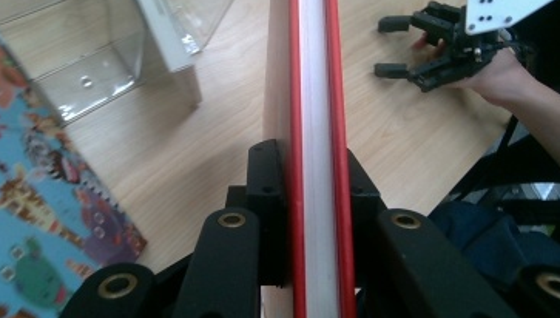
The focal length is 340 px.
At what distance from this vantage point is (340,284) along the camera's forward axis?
0.071 metres

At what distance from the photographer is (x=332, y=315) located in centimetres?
7.0

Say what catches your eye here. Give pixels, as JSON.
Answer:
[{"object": "clear holder", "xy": [102, 51]}]

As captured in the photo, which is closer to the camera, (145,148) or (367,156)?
(145,148)

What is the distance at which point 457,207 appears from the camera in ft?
1.817

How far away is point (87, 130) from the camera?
0.977ft

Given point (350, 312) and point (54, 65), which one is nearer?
point (350, 312)

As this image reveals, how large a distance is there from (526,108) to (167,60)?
0.448 metres

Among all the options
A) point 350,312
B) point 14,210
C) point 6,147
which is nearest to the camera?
point 350,312

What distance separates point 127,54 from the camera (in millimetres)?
298

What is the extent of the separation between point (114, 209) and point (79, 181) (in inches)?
1.64

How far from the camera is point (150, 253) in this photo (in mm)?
308

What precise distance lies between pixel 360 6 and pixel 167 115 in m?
0.306

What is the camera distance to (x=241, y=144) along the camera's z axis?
0.362 metres

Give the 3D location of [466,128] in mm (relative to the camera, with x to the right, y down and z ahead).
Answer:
(285, -46, 525)

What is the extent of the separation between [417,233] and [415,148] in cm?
43.3

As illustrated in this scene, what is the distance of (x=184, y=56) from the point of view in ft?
0.696

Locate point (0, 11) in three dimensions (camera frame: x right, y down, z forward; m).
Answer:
(-0.244, -0.129, 0.280)
